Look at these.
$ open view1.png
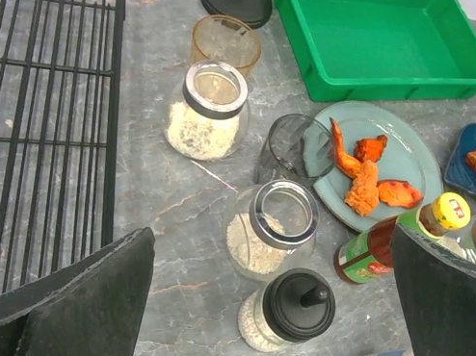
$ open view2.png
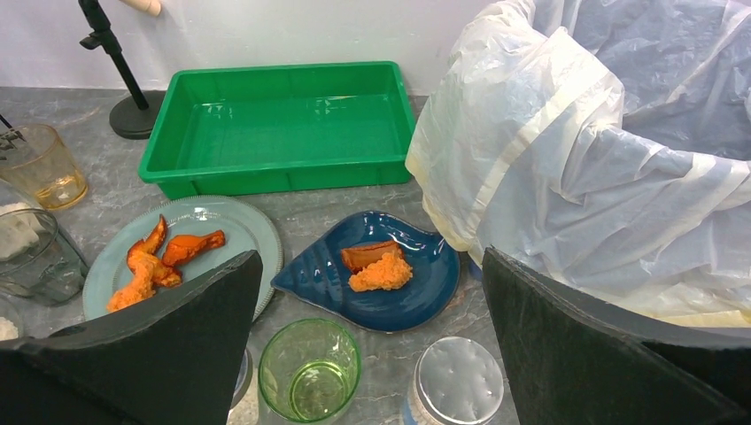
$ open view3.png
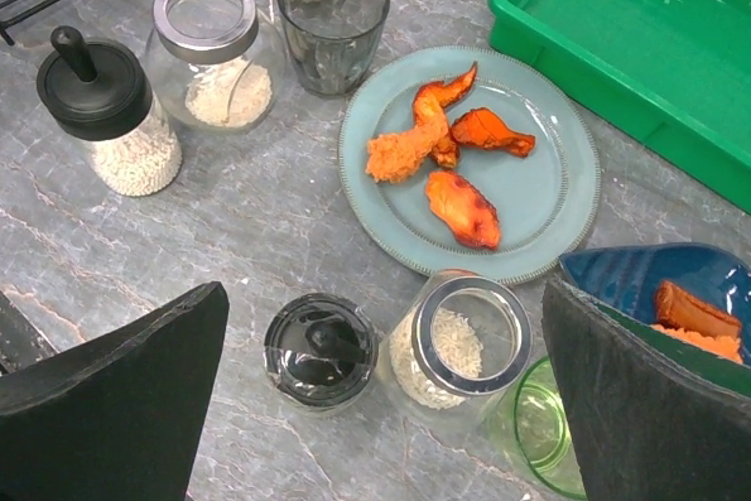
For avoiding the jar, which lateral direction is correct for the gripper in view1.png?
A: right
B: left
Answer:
A
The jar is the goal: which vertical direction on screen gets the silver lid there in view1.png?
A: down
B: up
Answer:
B
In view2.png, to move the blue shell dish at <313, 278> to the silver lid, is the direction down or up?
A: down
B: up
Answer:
A
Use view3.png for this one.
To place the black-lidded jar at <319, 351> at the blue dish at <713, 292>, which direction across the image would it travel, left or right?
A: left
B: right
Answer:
B
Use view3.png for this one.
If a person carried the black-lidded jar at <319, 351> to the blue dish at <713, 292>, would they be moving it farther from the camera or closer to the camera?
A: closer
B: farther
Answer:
B
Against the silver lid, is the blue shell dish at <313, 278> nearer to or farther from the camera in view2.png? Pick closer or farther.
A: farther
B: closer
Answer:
A
